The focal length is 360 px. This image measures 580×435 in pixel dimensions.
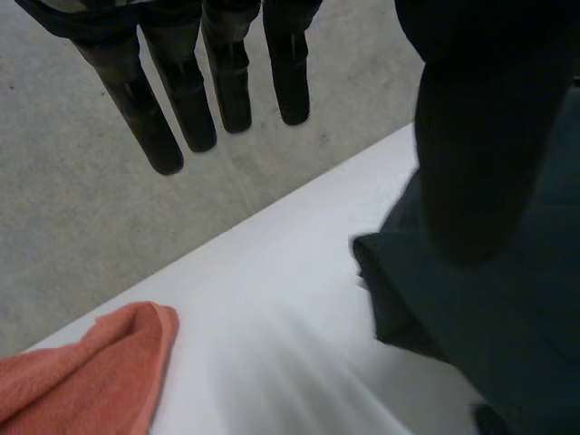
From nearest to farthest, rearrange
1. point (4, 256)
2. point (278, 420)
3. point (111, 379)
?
point (278, 420) → point (111, 379) → point (4, 256)

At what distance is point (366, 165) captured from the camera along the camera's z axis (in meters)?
0.703

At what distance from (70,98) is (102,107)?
4.8 cm

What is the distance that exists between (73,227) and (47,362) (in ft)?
1.098

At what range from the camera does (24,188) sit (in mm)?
573

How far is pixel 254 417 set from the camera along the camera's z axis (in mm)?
277

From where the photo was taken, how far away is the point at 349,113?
78.4cm

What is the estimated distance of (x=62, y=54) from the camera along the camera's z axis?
22.01 inches

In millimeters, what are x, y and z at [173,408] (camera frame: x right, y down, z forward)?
(-107, 171, 322)

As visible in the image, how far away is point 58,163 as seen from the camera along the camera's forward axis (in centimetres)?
58.5

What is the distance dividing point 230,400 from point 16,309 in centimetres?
51.1

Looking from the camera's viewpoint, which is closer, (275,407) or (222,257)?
(275,407)

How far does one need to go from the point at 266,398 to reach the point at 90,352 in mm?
204

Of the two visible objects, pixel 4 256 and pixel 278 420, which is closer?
pixel 278 420

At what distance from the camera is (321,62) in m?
0.735

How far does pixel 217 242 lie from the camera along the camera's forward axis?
681 mm

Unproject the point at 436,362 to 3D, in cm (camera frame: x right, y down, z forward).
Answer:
(10.4, 10.1, 25.2)

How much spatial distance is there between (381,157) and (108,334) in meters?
0.557

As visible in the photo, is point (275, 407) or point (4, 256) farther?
point (4, 256)

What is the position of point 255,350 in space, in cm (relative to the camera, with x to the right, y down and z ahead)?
(-3.5, 12.7, 34.6)

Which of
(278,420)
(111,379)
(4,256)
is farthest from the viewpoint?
(4,256)

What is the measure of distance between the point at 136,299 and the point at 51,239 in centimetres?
17.8

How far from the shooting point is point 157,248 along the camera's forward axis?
26.60 inches
